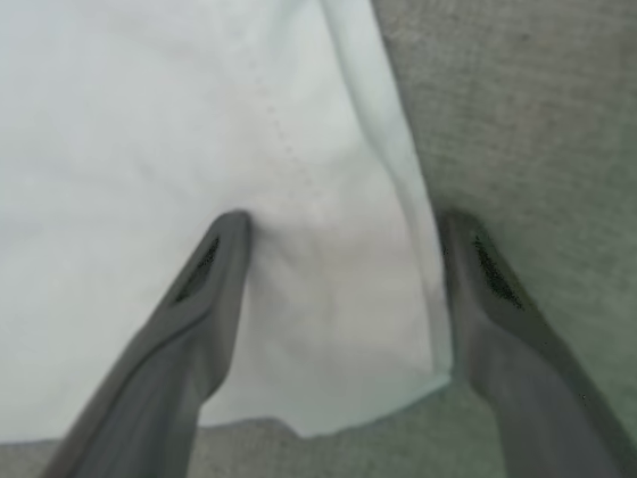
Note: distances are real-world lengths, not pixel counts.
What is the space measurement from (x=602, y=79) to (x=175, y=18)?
0.065 metres

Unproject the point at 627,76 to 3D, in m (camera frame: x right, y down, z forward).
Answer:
(0.041, -0.021, 0.070)

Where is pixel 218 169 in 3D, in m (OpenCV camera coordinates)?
(-0.017, -0.012, 0.097)

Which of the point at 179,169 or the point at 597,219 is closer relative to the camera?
the point at 597,219

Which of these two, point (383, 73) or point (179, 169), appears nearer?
point (383, 73)

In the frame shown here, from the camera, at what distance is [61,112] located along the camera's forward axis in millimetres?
101

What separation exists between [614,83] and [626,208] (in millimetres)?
17

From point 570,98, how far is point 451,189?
0.069ft

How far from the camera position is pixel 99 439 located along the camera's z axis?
0.224 feet

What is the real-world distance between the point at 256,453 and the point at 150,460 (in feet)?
0.156

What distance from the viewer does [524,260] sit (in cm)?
8.3

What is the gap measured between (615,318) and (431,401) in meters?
0.035

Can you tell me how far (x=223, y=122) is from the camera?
0.093 meters

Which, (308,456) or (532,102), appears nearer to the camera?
(532,102)

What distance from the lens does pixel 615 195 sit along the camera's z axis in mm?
75

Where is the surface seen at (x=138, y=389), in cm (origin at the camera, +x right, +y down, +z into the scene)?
(-2.4, 2.0, 7.4)

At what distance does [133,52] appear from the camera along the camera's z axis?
0.307ft

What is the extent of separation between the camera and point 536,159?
7.6cm

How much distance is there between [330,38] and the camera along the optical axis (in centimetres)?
7.9

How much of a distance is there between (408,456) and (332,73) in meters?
0.070

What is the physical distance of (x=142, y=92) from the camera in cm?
9.6
